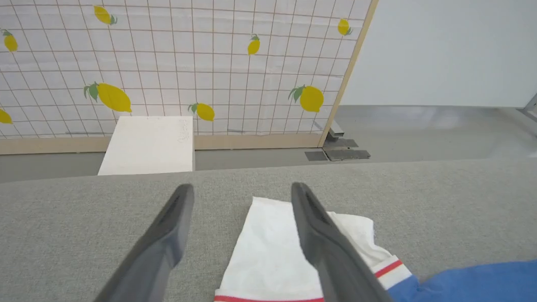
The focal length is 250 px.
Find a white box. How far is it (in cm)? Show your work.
Pixel: (147, 147)
Edge pixels: (108, 145), (193, 143)
Size in the image = sqrt((193 - 108)^2 + (145 - 143)^2) = 85 px
True size ≈ 23.0 cm
Depth = focal length * true size / size in the image = 250 * 23.0 / 85 = 67.6 cm
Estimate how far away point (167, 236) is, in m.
0.081
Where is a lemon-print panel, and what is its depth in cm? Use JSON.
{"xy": [122, 66], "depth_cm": 64.8}
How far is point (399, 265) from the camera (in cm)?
21.0
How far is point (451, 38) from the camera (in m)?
0.873
